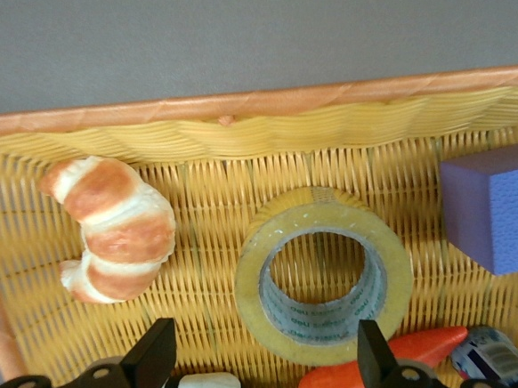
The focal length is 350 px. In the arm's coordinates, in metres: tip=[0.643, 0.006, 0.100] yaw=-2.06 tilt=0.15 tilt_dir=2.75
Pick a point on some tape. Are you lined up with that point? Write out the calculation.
Tape: at (250, 285)
Where the gripper would land: (270, 277)
Gap right in the image ≈ -0.011 m
Gap up in the image ≈ 0.006 m (as if seen from straight overhead; perspective puts the point's pixel below the landing spot)
Image right, in the arm's axes = (cos(yaw), sin(yaw)) = (cos(-2.06), sin(-2.06)) = (-0.470, -0.883)
Image up, in the arm's axes = (-sin(yaw), cos(yaw)) = (0.883, -0.470)
Move = gap right × image right + gap up × image up = -0.011 × (-0.470, -0.883) + 0.006 × (0.883, -0.470) = (0.010, 0.007) m
Target = tip + move = (0.643, 0.006) + (0.010, 0.007) = (0.653, 0.013) m
Distance to move = √(0.010² + 0.007²) = 0.012 m
Lined up (within 0.02 m)? 0.012 < 0.02, so yes
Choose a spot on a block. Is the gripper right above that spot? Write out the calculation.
Block: at (511, 213)
Where the gripper would land: (270, 277)
Gap right in the image ≈ 0.135 m
Gap up in the image ≈ 0.051 m
Image right, in the arm's axes = (cos(yaw), sin(yaw)) = (cos(-2.06), sin(-2.06)) = (-0.470, -0.883)
Image up, in the arm's axes = (-sin(yaw), cos(yaw)) = (0.883, -0.470)
Move = gap right × image right + gap up × image up = 0.135 × (-0.470, -0.883) + 0.051 × (0.883, -0.470) = (-0.018, -0.143) m
Target = tip + move = (0.643, 0.006) + (-0.018, -0.143) = (0.625, -0.137) m
Distance to move = √((-0.018)² + (-0.143)²) = 0.144 m
Lined up (within 0.02 m)? 0.144 ≥ 0.02, so no
